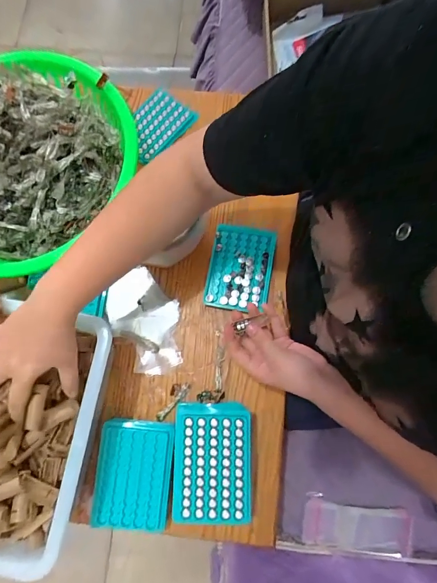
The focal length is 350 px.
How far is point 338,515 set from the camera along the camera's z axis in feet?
1.79

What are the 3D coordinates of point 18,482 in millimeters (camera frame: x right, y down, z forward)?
(-216, 206, 376)

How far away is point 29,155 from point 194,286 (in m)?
0.29

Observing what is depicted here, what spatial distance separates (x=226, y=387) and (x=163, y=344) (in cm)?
11.5

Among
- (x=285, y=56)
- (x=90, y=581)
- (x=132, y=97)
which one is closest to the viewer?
(x=132, y=97)

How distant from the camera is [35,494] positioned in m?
0.39

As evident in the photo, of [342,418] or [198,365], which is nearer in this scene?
[342,418]

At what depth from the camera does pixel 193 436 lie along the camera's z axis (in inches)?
17.03

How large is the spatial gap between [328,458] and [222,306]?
31.5 centimetres

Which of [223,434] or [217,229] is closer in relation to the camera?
[223,434]

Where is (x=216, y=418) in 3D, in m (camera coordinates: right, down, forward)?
(-0.002, 0.160, 0.438)

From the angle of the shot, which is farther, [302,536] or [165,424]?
[302,536]

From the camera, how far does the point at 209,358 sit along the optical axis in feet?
1.72

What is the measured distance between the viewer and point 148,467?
18.34 inches

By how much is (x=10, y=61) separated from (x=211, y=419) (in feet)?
1.87

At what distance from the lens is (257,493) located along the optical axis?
0.49m

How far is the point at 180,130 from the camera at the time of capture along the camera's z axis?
0.60 meters

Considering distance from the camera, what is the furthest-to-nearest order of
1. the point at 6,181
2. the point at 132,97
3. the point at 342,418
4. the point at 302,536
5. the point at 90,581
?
the point at 90,581 → the point at 132,97 → the point at 302,536 → the point at 6,181 → the point at 342,418

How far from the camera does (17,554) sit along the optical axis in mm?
382

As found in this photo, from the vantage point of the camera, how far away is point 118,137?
520 mm

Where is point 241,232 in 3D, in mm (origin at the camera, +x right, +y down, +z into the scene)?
(37, -94, 552)

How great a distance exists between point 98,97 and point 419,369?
526mm

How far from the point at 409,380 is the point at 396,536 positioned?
379 millimetres
